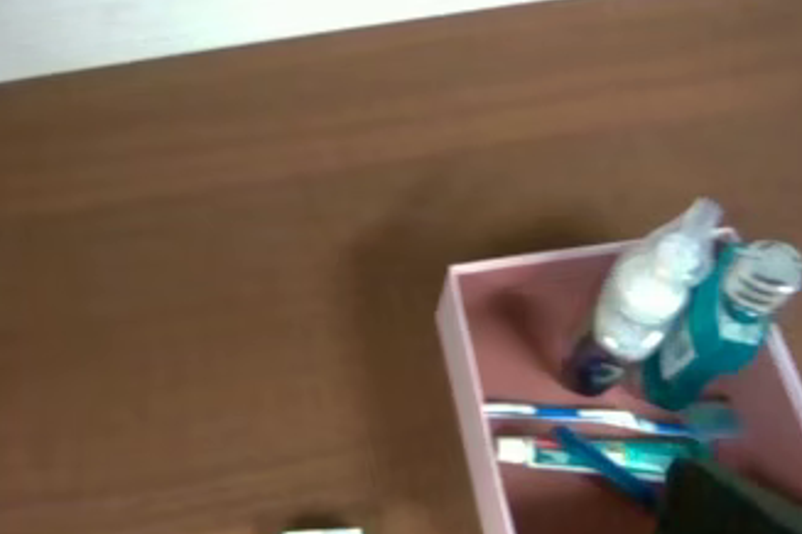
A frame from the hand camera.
Depth reading at the teal bottle near (719, 331) (centimeters)? Round it. Leave out the unit.

46

For alignment with the teal bottle near (719, 331), would you move the gripper left or right?

right

